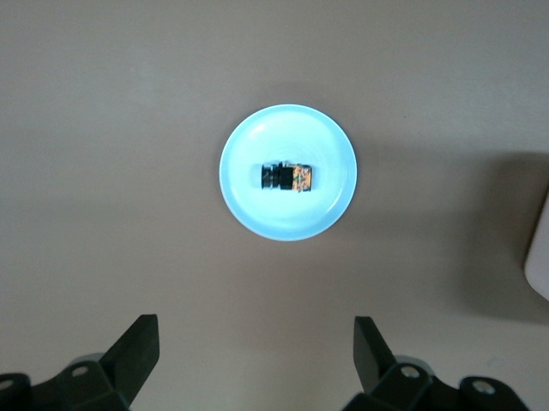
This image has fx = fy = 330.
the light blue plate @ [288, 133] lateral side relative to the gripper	Right.
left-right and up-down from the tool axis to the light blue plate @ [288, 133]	Right 25 millimeters / up 139 millimeters.
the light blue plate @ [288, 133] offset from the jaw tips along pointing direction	293 millimeters.
